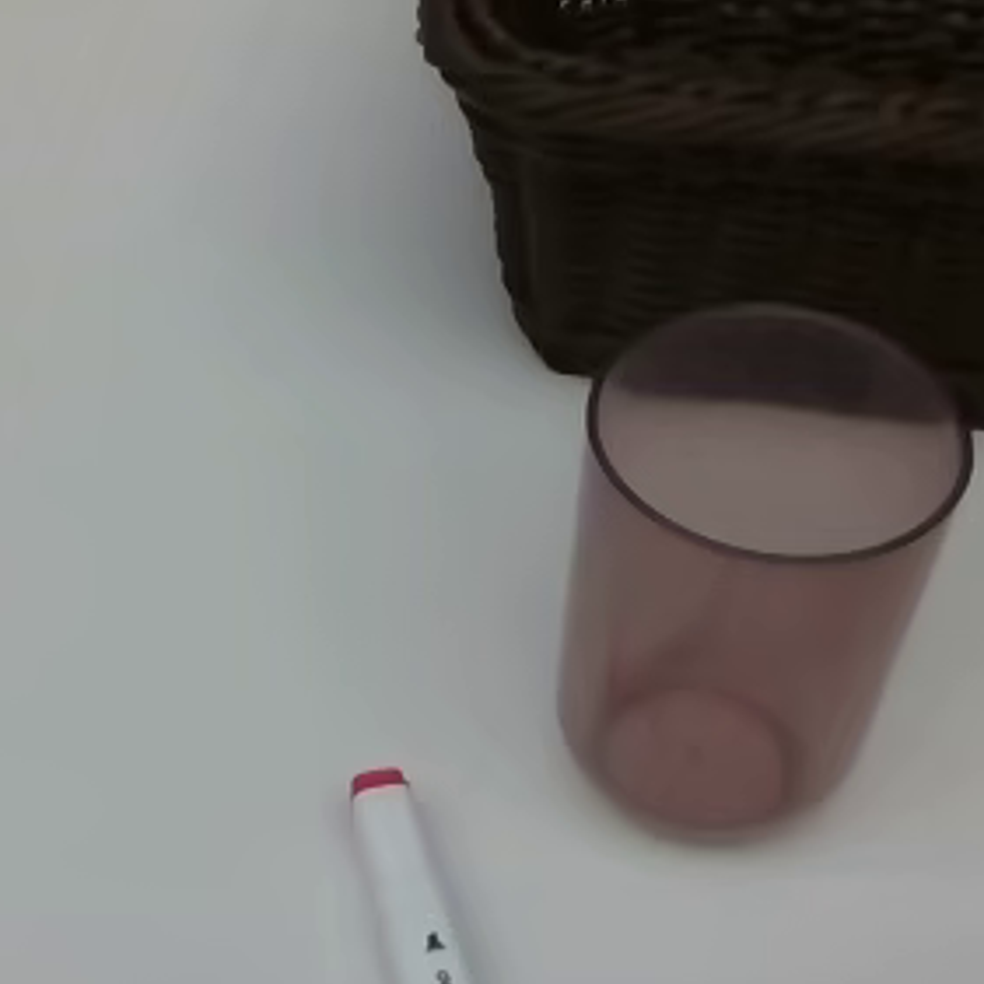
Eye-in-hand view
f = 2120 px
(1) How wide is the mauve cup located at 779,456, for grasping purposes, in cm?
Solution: about 5.8cm
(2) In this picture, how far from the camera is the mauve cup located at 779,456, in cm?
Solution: about 37.1cm
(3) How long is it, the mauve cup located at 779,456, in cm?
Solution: about 9.8cm
